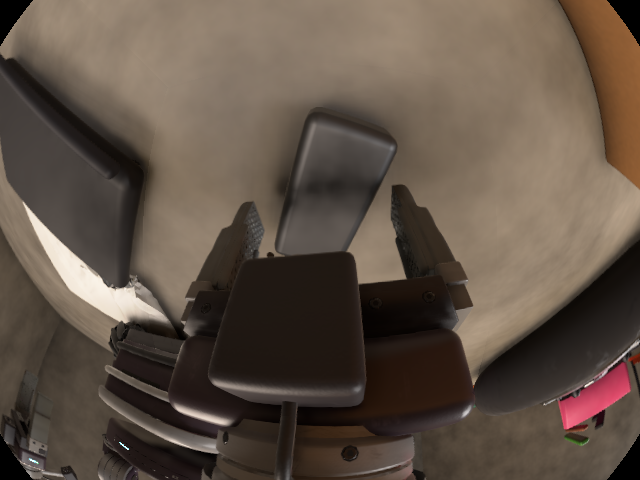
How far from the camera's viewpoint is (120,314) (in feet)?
1.418

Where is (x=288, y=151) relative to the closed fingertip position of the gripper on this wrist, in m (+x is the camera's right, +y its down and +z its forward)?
(-0.026, -0.045, 0.003)

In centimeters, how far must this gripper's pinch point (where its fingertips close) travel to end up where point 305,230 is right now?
2.2

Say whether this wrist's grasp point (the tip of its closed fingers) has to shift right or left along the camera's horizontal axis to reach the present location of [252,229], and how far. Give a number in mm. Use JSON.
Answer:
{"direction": "left", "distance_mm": 48}

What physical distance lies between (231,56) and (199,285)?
148mm

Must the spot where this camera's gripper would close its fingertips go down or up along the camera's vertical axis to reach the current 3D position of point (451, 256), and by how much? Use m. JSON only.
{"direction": "down", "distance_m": 0.029}

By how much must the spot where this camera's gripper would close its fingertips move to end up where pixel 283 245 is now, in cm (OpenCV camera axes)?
(-3.1, 2.6, 2.0)

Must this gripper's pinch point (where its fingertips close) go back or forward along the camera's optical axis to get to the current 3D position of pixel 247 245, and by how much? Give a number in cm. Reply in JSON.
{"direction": "back", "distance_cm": 2.1}

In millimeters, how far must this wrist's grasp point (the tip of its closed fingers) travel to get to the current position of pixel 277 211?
58

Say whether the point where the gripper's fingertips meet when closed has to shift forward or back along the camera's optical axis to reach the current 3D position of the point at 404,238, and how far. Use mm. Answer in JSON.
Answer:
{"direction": "back", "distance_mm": 33}

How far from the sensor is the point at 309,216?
0.157 metres

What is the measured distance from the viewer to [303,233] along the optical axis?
0.168 m

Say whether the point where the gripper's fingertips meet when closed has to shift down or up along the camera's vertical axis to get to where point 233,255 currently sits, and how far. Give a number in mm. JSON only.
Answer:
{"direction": "down", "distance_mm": 30}

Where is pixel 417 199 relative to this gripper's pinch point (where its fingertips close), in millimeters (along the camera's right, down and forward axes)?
(83, -13, 26)

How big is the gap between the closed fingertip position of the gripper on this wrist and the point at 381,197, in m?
0.058

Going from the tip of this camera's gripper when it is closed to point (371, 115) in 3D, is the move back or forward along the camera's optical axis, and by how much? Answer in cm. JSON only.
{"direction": "back", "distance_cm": 1.8}

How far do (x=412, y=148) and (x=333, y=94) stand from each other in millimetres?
71

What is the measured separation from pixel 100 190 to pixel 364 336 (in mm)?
248

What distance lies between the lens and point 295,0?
8.4cm

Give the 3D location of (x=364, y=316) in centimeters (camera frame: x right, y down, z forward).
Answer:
(1.3, 2.3, 6.5)
